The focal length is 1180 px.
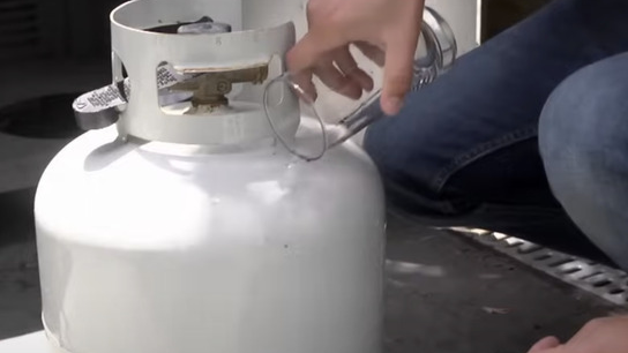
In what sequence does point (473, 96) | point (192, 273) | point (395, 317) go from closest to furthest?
1. point (192, 273)
2. point (473, 96)
3. point (395, 317)

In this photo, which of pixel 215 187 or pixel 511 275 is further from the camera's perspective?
pixel 511 275

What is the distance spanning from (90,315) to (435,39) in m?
0.36

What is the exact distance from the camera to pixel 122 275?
82 cm

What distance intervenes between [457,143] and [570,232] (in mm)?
158

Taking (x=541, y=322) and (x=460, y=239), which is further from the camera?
(x=460, y=239)

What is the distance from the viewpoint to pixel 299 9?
1525 mm

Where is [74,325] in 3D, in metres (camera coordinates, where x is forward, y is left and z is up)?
(0.87, 0.18, -0.11)

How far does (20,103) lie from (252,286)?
3.26ft

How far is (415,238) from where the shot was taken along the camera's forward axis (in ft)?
4.90

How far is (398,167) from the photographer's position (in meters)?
1.08

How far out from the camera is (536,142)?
3.41 feet

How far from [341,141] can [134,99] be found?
0.53 feet

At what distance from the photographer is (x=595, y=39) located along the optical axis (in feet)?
3.45

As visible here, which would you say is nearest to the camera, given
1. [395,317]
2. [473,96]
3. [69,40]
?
[473,96]

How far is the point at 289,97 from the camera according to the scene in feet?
2.92

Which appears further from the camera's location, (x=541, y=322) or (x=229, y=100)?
(x=541, y=322)

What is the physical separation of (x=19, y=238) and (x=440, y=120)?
2.29ft

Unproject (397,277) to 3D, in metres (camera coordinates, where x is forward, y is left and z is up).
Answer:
(1.38, -0.10, -0.12)

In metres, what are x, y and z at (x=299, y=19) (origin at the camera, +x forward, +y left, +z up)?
(1.52, 0.02, 0.20)

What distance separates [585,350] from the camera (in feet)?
2.59

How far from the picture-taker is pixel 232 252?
81 cm

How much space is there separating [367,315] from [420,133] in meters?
0.24
